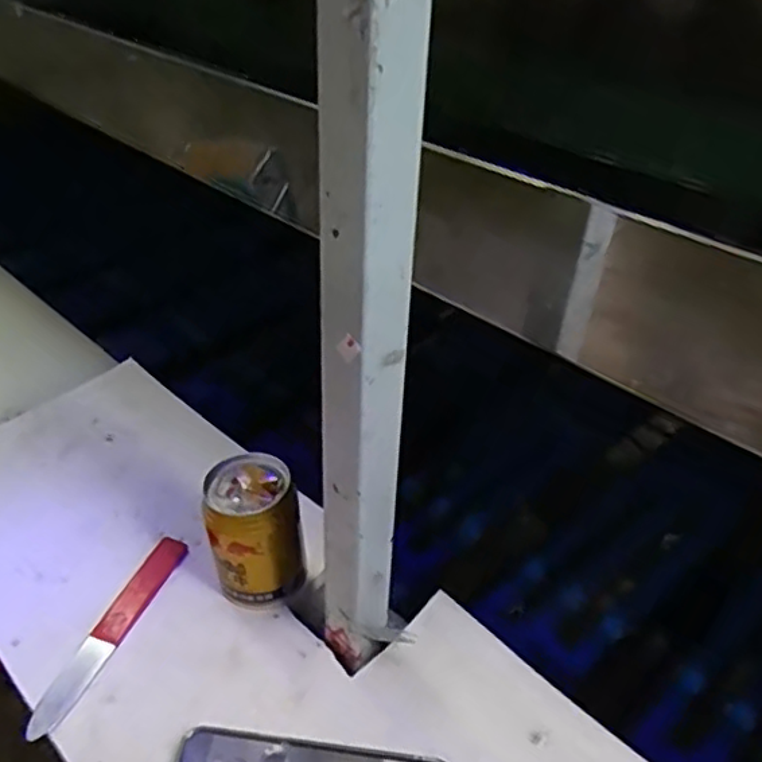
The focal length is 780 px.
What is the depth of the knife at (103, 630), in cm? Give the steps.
Edge pixels: (178, 540), (28, 740)
Real size across the line of sight ≈ 17.3 cm
Apparent size = √((178 - 28)² + (740 - 540)²) = 250 px
Distance = focal length · real size / apparent size = 780 · 17.3 / 250 = 54.0 cm
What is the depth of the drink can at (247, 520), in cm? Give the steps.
Edge pixels: (244, 453), (260, 606)
Real size across the line of sight ≈ 10.7 cm
Apparent size = √((260 - 244)² + (606 - 453)²) = 154 px
Distance = focal length · real size / apparent size = 780 · 10.7 / 154 = 54.2 cm
